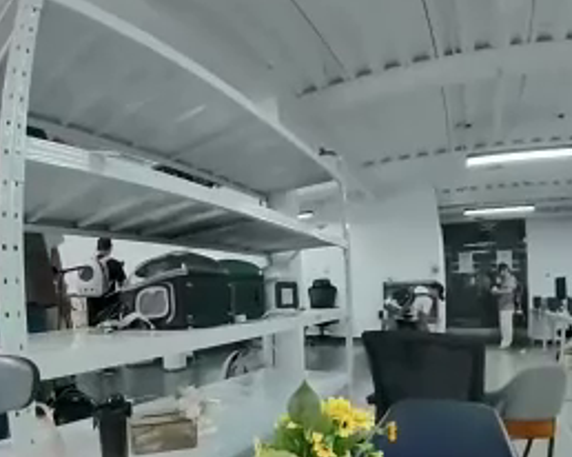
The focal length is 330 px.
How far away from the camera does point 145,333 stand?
34.20 inches

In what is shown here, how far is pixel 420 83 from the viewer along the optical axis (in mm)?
2819

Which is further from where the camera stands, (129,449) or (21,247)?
(129,449)

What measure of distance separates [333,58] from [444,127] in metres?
1.787

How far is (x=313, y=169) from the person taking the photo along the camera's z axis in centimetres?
211.1

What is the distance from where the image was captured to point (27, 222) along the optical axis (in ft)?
3.287

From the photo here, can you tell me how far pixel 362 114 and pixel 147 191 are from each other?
319.0cm

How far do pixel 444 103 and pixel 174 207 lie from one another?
10.479 feet

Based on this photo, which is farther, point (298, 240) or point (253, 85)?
point (253, 85)

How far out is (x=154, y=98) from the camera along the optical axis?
1190mm

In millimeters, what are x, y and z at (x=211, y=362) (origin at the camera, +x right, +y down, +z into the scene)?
(-941, 1748, 4092)

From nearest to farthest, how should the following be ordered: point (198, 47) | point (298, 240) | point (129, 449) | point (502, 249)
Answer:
point (129, 449)
point (298, 240)
point (198, 47)
point (502, 249)

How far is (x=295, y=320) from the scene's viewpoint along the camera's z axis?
1425 mm

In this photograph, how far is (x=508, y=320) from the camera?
5.087m

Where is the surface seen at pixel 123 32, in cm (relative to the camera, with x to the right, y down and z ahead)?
(-40.4, -56.4, 84.0)

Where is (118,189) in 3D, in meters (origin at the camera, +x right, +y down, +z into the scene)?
(-0.436, -0.122, 0.842)

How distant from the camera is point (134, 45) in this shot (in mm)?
901

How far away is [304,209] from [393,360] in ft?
15.068

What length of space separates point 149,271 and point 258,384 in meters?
1.075

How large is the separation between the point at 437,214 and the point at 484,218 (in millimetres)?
898

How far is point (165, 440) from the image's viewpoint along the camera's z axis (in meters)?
0.799

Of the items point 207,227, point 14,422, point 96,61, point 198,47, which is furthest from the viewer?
point 198,47

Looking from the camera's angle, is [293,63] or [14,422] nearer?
[14,422]
